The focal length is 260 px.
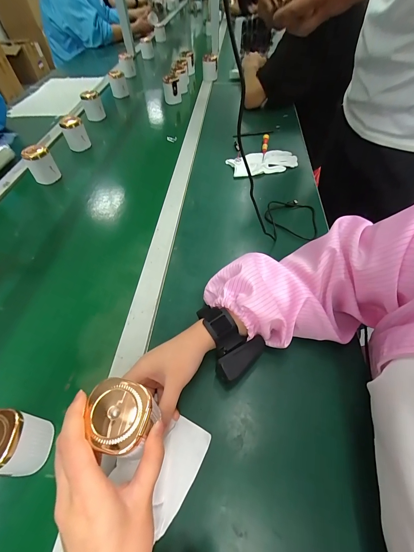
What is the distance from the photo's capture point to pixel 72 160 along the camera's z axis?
0.729 meters

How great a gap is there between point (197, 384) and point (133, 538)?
161 mm

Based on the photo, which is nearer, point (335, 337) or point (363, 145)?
point (335, 337)

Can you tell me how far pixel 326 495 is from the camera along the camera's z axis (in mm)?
275

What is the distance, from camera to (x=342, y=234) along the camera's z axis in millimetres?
362

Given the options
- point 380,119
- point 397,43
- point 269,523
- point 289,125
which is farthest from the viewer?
point 289,125

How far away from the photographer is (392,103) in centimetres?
54.0

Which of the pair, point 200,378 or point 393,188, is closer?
point 200,378

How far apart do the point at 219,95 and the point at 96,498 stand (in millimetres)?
987

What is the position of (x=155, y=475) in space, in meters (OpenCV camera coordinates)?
(-0.040, 0.158, 0.206)

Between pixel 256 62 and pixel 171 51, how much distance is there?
1562 mm

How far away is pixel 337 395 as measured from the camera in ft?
1.074

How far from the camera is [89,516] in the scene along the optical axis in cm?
17.3

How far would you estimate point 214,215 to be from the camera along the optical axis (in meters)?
0.554

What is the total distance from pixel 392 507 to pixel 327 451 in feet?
0.330

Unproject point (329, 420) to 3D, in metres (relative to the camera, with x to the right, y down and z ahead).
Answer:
(0.148, 0.176, 0.316)

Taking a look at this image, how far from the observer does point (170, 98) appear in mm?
897

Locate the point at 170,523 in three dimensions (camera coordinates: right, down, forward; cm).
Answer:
(-3.6, 24.5, 25.7)

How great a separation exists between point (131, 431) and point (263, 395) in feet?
0.610

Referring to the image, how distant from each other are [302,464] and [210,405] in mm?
118

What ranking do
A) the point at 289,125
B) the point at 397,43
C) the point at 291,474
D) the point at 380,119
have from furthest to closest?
the point at 289,125
the point at 380,119
the point at 397,43
the point at 291,474

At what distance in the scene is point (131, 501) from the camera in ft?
0.630

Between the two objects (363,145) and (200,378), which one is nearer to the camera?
(200,378)
